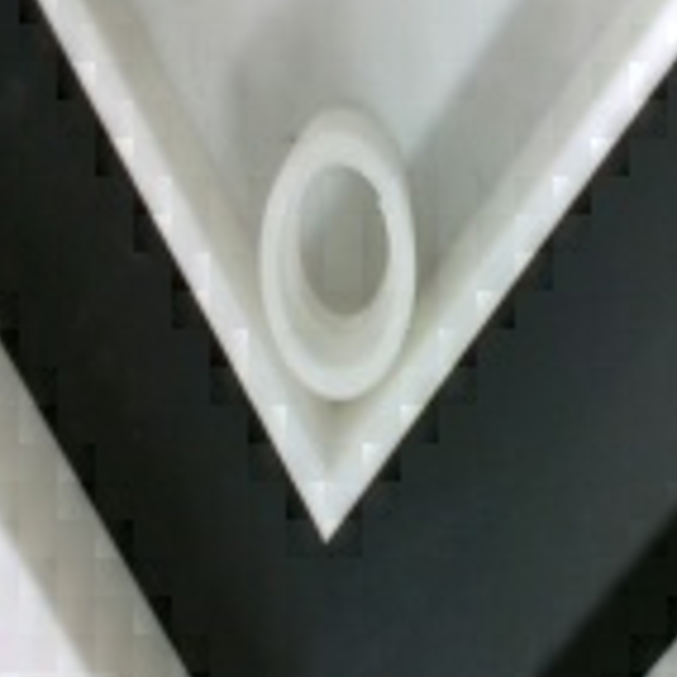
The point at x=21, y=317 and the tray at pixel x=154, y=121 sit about 0.058 meters from each other.
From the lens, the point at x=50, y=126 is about 0.203 meters away.
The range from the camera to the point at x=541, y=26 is 0.195 meters.
